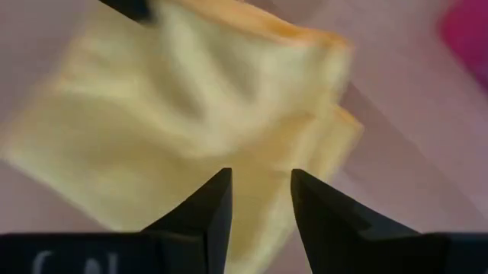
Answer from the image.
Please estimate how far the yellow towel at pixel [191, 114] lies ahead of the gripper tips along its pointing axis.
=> About 2.0 in
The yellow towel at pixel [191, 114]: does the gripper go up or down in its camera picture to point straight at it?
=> Up
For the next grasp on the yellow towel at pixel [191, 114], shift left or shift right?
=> Left
